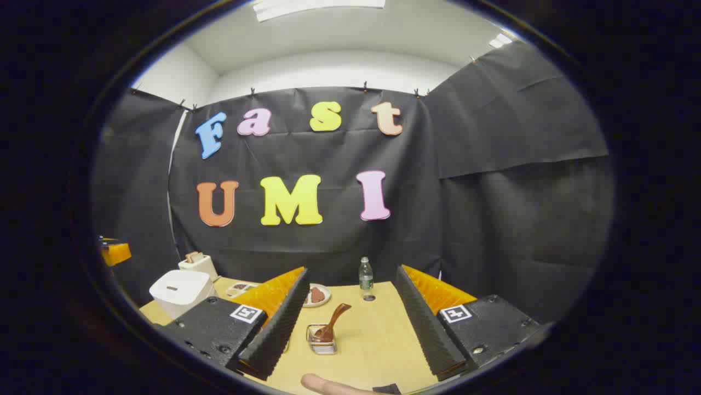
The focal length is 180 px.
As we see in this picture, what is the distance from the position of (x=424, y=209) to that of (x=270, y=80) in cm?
151.7

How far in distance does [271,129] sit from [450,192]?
3.763 ft

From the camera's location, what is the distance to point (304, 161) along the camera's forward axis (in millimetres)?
948

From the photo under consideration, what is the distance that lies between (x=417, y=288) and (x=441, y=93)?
129.9cm

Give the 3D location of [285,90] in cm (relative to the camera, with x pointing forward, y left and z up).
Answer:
(92.7, 46.4, 87.1)

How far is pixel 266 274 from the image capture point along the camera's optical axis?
859 mm

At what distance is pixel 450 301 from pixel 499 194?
0.776 m

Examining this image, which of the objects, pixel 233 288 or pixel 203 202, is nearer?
pixel 233 288

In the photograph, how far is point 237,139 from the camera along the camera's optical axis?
2.830 feet

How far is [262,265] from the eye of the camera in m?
0.861

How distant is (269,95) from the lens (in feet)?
2.960

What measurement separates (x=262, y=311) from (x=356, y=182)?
2.983 feet

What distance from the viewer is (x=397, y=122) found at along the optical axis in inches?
39.97

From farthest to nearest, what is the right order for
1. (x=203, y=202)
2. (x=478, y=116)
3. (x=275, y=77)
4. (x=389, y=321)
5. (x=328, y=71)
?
1. (x=328, y=71)
2. (x=275, y=77)
3. (x=203, y=202)
4. (x=478, y=116)
5. (x=389, y=321)

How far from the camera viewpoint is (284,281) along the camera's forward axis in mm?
118

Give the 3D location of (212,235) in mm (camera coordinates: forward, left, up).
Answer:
(783, 837, -231)

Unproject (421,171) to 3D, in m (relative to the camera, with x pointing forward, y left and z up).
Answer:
(0.976, -0.411, 0.198)

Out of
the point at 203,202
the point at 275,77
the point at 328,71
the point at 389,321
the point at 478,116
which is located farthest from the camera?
the point at 328,71

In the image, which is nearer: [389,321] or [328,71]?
[389,321]

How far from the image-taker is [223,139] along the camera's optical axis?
82.0 centimetres

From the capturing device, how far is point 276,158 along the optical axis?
0.924 metres

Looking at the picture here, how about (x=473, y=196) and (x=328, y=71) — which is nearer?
(x=473, y=196)

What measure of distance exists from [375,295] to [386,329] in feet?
0.843
